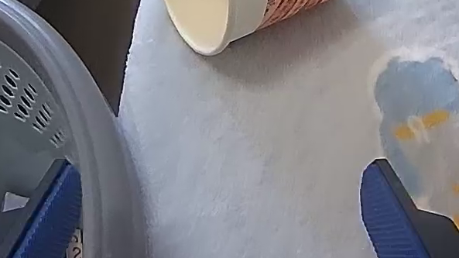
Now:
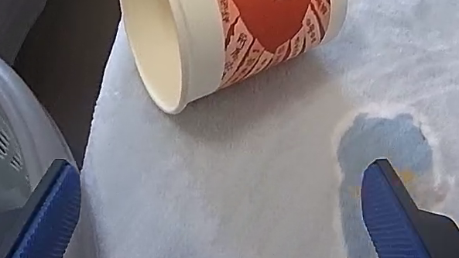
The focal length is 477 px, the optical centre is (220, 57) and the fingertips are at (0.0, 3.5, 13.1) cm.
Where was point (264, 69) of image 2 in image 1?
[300, 11]
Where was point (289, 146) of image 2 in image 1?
[329, 87]
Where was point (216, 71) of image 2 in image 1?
[259, 7]
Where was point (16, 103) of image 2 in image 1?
[51, 52]
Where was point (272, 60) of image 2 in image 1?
[309, 0]
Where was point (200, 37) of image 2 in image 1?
out of view
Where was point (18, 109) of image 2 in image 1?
[53, 57]
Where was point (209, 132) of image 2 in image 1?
[248, 74]
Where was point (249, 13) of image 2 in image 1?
out of view
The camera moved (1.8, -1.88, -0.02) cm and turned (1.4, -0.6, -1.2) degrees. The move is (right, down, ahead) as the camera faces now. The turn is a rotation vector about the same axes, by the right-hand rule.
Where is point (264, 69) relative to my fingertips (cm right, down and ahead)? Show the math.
Same point in image 1: (300, 11)
Lens distortion: small
Without the rotation = (300, 11) rotated by (-1.4, 0.6, 1.2) degrees = (306, 24)
Parallax in y = 24 - 69 = -45 px
Pixels from centre = 24 - 57 = -33 px
Depth = (focal length × move down - pixels from centre × move ahead) / parallax = (477 × (-1.88) - (-33) × (-0.02)) / (-45) = (-896.76 - 0.66) / (-45) = -897.42 / (-45) = 19.9 cm
Right of the camera = (x - centre x) × depth / focal length = (264 - 220) × 19.9 / 477 = 1.8 cm
Down from the camera = (y - centre y) × depth / focal length = (69 - 57) × 19.9 / 477 = 0.5 cm
From the fingertips = (right, down, depth) - fingertips = (1.8, 0.5, 19.9) - (0.0, 3.5, 13.1) = (1.8, -3.0, 6.8) cm
Between the fingers? no
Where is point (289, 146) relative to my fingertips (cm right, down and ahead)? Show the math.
Same point in image 1: (329, 87)
Lens distortion: small
Without the rotation = (329, 87) rotated by (-1.4, 0.6, 1.2) degrees = (334, 101)
Parallax in x = 334 - 289 = 45 px
Pixels from centre = 334 - 220 = 114 px
Depth = (focal length × move right - pixels from centre × move ahead) / parallax = (477 × 1.8 - 114 × (-0.02)) / 45 = (858.6 - (-2.28)) / 45 = 860.88 / 45 = 19.1 cm
Right of the camera = (x - centre x) × depth / focal length = (289 - 220) × 19.1 / 477 = 2.8 cm
Down from the camera = (y - centre y) × depth / focal length = (146 - 57) × 19.1 / 477 = 3.6 cm
From the fingertips = (right, down, depth) - fingertips = (2.8, 3.6, 19.1) - (0.0, 3.5, 13.1) = (2.8, 0.1, 6.0) cm
Between the fingers? no
